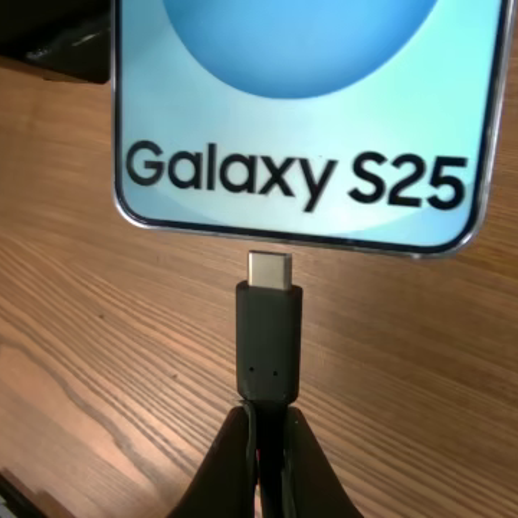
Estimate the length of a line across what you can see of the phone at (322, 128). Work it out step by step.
Physical size ≈ 6.1 cm
Edge pixels: (114, 128), (497, 128)
Apparent size = 497 − 114 = 383 px
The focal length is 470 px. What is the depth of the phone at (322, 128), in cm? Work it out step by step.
Depth = focal length × physical size ÷ apparent size = 470 × 6.1 ÷ 383 = 7.5 cm
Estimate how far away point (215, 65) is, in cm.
7.4
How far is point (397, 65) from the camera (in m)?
0.069
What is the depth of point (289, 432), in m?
0.079
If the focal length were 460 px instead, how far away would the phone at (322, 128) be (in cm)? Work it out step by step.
Depth = focal length × physical size ÷ apparent size = 460 × 6.1 ÷ 383 = 7.3 cm
